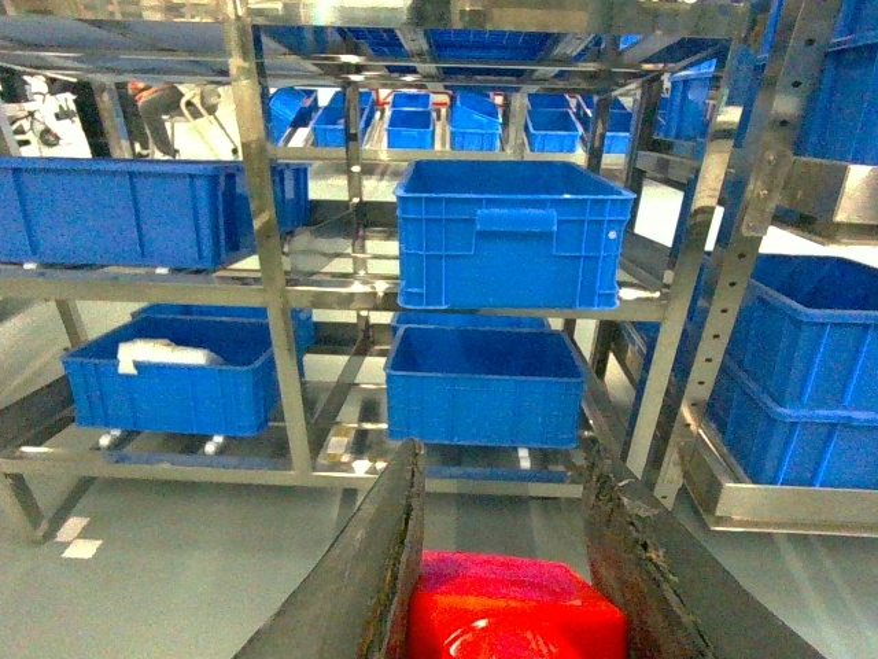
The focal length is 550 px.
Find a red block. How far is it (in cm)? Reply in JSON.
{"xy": [508, 613], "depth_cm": 7.7}
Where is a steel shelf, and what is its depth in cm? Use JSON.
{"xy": [265, 247], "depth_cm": 85.8}
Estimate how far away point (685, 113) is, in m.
1.314
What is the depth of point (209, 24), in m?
0.734
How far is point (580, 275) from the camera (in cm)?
76.4
